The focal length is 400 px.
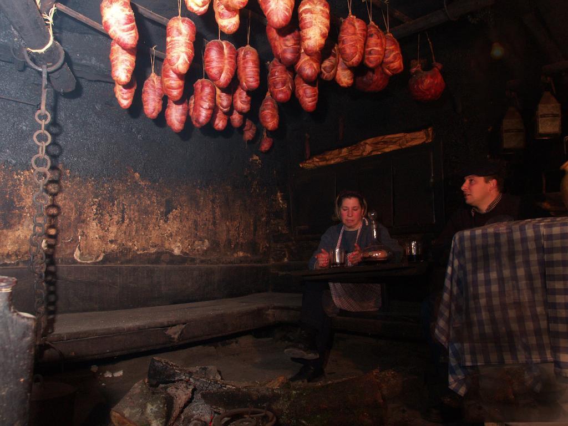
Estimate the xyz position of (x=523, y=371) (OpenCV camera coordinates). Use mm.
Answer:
(1196, 792, 2004)

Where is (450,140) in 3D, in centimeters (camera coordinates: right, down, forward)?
(224, -99, 541)

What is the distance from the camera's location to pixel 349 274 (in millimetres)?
3352

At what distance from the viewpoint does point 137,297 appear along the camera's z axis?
5.26 meters

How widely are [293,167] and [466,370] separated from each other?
5.49 meters

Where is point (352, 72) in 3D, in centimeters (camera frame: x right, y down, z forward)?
(78, -160, 456)

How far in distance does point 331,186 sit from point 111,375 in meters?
4.17

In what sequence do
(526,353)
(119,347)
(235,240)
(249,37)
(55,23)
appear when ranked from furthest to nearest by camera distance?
1. (235,240)
2. (249,37)
3. (55,23)
4. (119,347)
5. (526,353)

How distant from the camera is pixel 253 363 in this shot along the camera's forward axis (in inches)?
182

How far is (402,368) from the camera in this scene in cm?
401

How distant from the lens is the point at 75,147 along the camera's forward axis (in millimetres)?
4953

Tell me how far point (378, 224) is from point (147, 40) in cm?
366

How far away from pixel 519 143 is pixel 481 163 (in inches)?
71.5

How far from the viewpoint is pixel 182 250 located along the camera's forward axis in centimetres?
600

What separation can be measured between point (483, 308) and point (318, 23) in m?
2.67

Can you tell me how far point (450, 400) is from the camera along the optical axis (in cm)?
284

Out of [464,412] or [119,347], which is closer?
[464,412]

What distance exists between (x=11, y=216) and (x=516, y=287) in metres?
4.73

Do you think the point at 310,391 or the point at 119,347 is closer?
the point at 310,391

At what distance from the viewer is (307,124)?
23.3 feet

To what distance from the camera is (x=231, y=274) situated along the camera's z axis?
656 centimetres

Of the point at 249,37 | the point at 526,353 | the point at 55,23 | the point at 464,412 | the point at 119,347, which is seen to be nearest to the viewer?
the point at 526,353

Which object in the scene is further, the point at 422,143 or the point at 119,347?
the point at 422,143
